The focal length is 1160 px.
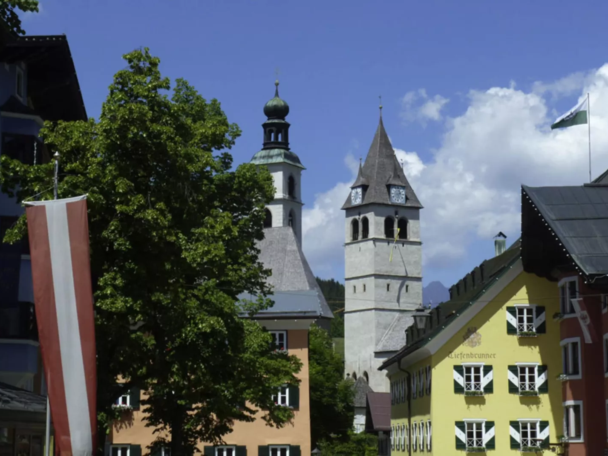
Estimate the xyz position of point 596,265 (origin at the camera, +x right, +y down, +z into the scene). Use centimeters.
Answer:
(970, 124, 3853)

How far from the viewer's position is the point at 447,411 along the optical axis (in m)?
48.2

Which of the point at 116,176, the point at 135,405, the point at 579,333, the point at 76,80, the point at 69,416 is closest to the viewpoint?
the point at 69,416

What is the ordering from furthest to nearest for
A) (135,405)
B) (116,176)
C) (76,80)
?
(135,405) → (76,80) → (116,176)

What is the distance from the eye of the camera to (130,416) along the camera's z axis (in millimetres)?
52498

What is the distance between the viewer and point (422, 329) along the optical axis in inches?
2345

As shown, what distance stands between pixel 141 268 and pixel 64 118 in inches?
437

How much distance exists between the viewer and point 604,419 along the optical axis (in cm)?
4183

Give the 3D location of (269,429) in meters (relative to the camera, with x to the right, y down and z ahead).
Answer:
(-1.61, 9.27, 53.14)

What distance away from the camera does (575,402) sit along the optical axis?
43.5 m

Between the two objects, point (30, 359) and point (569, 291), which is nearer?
point (30, 359)

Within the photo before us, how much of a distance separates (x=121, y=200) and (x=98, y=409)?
5.09m

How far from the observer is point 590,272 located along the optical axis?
3806cm

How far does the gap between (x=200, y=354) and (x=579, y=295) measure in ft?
60.9

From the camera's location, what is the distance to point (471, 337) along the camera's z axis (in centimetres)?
4853

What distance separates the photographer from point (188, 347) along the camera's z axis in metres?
27.8

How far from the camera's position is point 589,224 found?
135ft

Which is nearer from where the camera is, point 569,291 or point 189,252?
point 189,252

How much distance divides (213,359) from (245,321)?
4.63 metres

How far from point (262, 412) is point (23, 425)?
30.6 m

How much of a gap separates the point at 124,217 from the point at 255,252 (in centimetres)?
1024

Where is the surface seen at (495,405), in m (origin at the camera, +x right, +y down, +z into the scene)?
(7.93, 7.36, 48.07)

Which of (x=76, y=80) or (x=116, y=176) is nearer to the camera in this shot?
(x=116, y=176)
